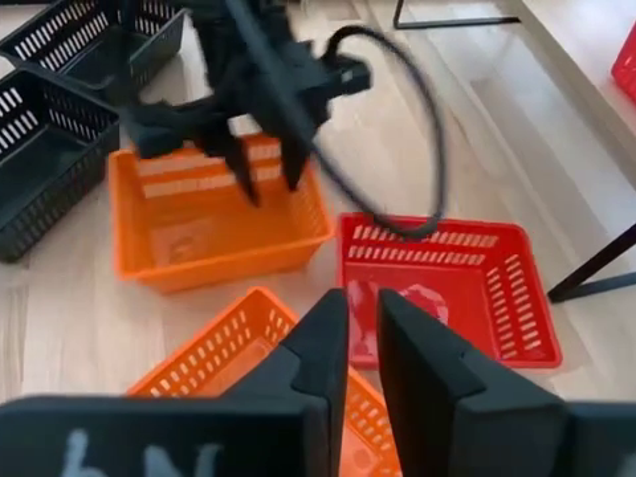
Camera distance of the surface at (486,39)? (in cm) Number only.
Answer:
58.1
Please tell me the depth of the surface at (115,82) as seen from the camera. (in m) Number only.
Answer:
0.386
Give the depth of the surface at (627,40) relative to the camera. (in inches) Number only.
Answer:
11.5
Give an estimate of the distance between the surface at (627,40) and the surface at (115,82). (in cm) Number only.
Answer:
41.0
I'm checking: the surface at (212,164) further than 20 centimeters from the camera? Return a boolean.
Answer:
True
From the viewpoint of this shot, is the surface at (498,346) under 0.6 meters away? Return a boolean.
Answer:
True
